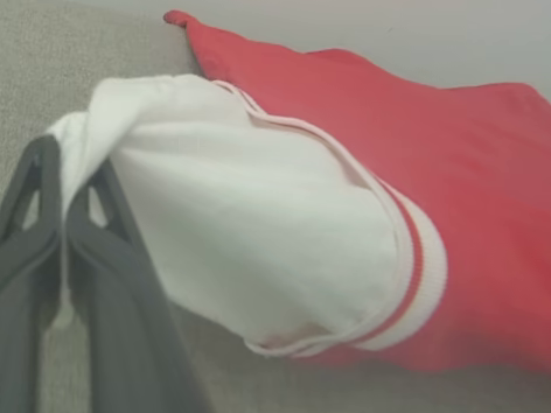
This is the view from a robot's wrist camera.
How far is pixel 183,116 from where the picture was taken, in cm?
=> Around 11.8 cm
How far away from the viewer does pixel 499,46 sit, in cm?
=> Around 67.1 cm
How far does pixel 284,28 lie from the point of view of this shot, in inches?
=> Around 23.4 in
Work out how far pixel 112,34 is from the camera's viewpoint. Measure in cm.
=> Around 34.6 cm
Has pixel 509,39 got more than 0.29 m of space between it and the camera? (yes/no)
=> Yes
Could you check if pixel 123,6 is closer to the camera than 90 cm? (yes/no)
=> Yes
